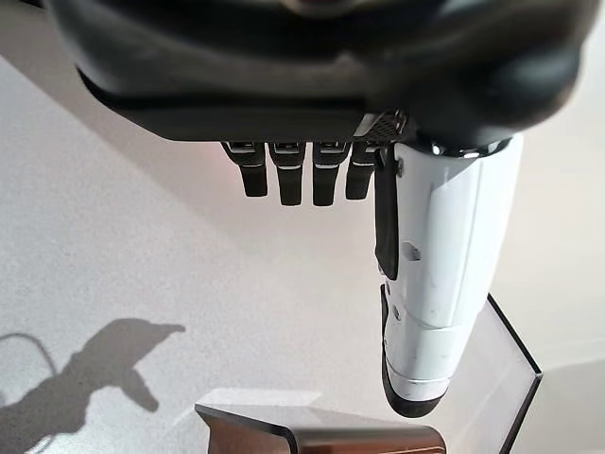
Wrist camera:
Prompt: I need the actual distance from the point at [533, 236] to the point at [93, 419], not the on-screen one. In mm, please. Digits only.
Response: 1463

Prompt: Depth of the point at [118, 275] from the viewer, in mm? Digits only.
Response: 612

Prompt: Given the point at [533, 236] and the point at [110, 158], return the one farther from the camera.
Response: point at [533, 236]

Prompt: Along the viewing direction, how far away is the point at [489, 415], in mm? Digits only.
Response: 1102

